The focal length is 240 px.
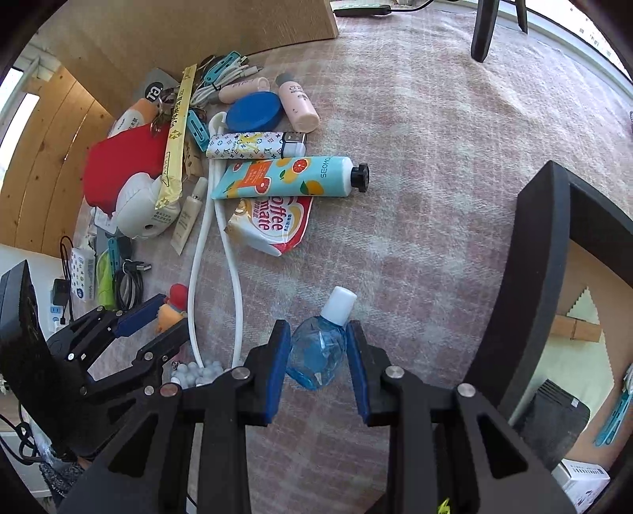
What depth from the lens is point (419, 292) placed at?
5.00 inches

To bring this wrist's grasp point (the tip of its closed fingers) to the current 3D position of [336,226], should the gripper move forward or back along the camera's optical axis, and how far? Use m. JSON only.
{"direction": "forward", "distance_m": 0.019}

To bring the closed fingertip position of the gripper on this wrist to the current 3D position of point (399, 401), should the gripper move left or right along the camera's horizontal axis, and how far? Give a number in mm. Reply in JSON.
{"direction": "right", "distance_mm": 25}

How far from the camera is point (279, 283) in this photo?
0.512 ft

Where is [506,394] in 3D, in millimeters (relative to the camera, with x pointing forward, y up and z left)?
(65, -53, -76)

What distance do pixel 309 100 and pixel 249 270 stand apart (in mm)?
135

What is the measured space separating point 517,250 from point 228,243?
18.1 cm

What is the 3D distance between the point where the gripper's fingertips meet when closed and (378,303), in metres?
0.037

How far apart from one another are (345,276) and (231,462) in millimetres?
115

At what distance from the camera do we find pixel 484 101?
0.399 feet

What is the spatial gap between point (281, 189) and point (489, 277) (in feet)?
0.442

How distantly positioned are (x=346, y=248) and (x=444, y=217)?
0.062m

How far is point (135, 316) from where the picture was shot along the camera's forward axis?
0.157m

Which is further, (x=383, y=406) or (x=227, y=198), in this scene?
(x=227, y=198)

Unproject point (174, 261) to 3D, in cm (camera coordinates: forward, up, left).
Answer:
(19.4, 0.2, 12.9)

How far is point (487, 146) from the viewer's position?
12.1 centimetres

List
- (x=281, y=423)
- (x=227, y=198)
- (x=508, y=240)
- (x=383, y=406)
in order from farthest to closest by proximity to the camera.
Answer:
(x=227, y=198)
(x=281, y=423)
(x=508, y=240)
(x=383, y=406)

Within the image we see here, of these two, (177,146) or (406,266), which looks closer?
(406,266)

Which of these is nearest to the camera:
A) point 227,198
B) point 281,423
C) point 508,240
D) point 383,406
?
point 383,406

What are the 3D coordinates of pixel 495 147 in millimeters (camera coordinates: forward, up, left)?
(118, 79, -121)

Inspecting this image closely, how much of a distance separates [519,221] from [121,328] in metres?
0.290

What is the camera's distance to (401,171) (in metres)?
0.138

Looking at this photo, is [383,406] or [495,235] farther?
[495,235]

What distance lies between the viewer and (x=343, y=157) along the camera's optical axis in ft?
0.434

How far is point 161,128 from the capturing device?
7.46 inches

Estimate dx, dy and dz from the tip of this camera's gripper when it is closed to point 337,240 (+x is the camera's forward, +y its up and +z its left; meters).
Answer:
(0.018, 0.051, -0.011)

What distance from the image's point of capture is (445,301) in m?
0.122
